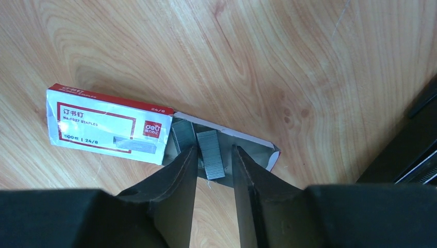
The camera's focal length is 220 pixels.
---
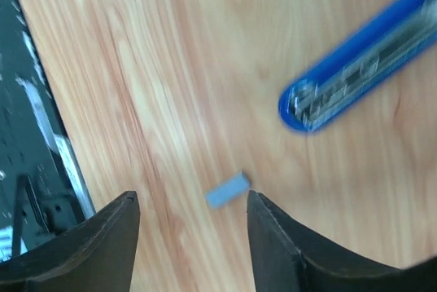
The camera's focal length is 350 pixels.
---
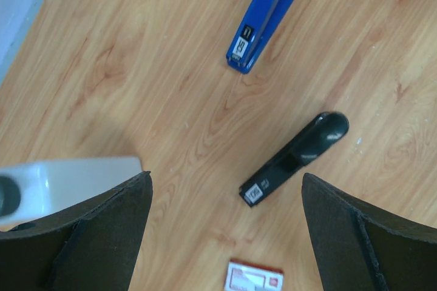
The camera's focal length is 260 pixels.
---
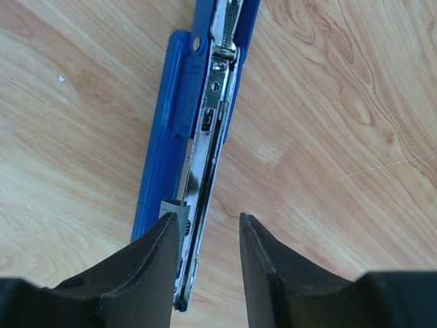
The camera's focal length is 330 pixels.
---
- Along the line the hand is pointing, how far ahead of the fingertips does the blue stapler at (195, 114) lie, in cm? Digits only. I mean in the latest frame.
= 3.6
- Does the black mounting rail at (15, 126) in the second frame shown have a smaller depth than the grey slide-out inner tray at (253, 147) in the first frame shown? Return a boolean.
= false
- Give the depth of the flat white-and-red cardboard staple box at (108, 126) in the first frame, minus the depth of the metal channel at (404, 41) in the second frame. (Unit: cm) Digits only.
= -6.0
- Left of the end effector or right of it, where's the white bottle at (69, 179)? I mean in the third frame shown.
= left
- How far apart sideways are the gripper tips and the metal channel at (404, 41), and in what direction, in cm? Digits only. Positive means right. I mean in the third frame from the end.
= +12.0
